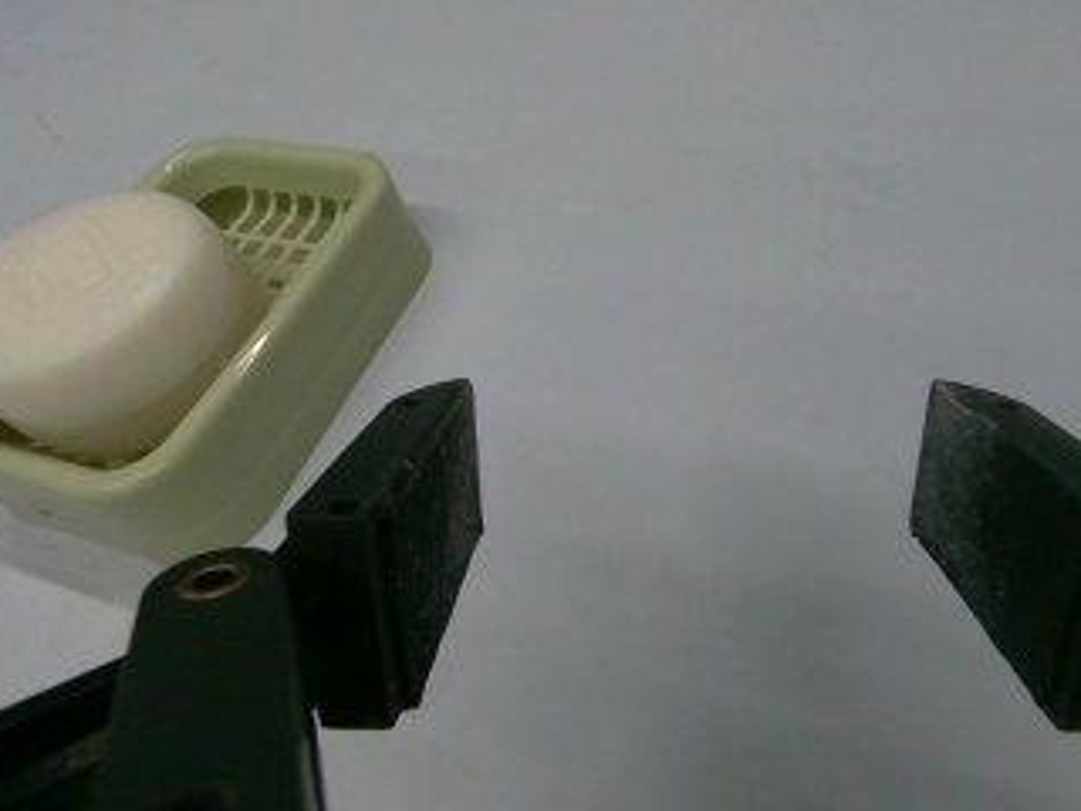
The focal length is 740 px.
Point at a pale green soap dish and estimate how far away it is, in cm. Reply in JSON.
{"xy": [325, 305], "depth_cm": 19.1}
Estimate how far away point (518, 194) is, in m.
0.247
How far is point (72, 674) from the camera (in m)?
0.168
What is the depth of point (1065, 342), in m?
0.189
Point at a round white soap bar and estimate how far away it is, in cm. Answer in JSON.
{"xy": [92, 319], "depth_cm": 16.0}
